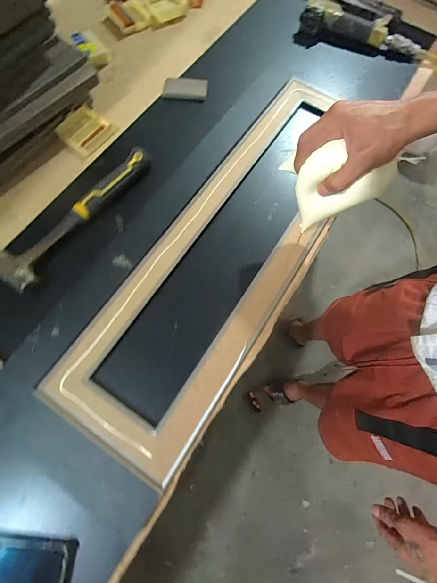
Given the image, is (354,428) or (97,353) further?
(354,428)

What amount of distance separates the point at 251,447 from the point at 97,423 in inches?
37.43

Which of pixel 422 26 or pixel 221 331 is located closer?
pixel 221 331

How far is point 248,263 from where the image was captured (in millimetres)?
426

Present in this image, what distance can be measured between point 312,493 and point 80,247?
3.883 ft

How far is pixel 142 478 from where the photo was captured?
12.44 inches

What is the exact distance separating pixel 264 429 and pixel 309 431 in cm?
18.4

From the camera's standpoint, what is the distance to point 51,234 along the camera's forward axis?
40.6 centimetres

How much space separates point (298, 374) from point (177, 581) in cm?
82.1

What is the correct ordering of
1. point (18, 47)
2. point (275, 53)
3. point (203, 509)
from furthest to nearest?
point (203, 509) → point (275, 53) → point (18, 47)

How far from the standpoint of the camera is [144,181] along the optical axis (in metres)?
0.445

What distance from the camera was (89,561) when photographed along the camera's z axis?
29.7 centimetres

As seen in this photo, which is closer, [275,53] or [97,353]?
[97,353]

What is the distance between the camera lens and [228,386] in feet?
1.188

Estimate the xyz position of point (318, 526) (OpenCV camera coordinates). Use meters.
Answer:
(0.358, 0.843, 1.007)

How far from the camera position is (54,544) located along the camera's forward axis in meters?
0.300

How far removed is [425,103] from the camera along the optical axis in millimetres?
286

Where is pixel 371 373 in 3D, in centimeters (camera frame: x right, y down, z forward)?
(29.2, 15.6, 53.7)

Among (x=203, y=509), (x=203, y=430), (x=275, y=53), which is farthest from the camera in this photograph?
(x=203, y=509)

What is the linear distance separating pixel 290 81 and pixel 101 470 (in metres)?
0.695

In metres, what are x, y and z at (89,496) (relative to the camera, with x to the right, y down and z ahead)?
(-0.144, 0.228, 0.313)

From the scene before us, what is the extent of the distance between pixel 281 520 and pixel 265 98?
4.205 ft

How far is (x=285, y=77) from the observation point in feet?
1.802
